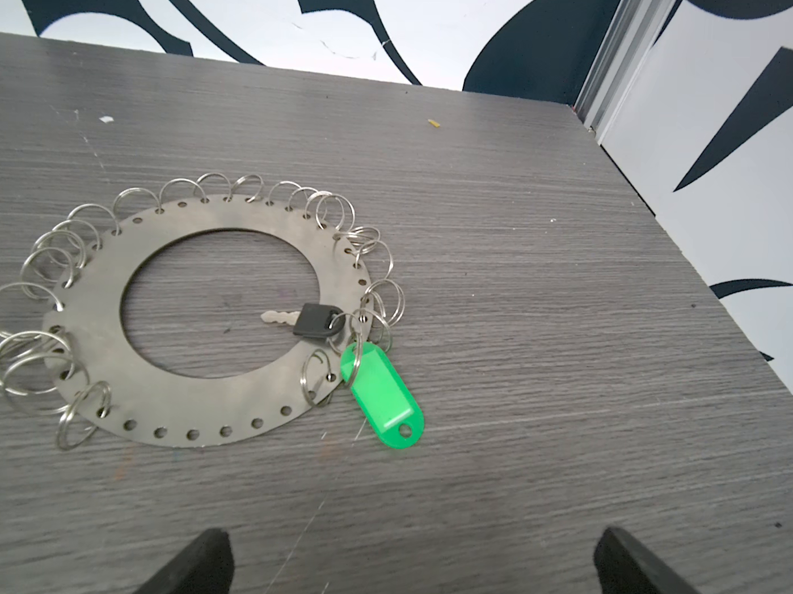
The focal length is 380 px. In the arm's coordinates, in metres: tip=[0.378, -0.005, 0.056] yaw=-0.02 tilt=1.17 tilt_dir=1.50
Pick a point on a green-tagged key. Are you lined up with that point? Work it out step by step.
Green-tagged key: at (393, 414)
Spot straight below the gripper: (395, 581)
Error right in the picture ≈ -0.003 m
Error up in the picture ≈ 0.053 m
Picture right, in the arm's axes = (cos(yaw), sin(yaw)) = (cos(-0.02), sin(-0.02)) = (1.000, -0.020)
Picture up, in the arm's axes = (-sin(yaw), cos(yaw)) = (0.020, 1.000)
Move = error right × picture right + error up × picture up = -0.003 × (1.000, -0.020) + 0.053 × (0.020, 1.000) = (-0.002, 0.053) m
New position = tip + move = (0.378, -0.005) + (-0.002, 0.053) = (0.376, 0.048) m
Length of the move = √((-0.002)² + 0.053²) = 0.053 m
Lined up (within 0.02 m)? 0.053 ≥ 0.02, so no
